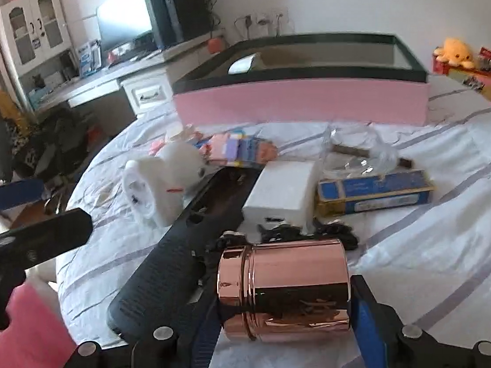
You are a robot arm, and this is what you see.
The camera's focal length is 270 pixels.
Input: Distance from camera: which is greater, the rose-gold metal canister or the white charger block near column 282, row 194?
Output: Looks like the white charger block.
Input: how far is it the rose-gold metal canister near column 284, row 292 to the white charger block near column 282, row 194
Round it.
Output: Estimated: 8 cm.
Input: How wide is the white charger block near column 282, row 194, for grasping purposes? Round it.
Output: That'd be about 4 cm.
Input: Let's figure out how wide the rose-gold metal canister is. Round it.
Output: 5 cm wide.
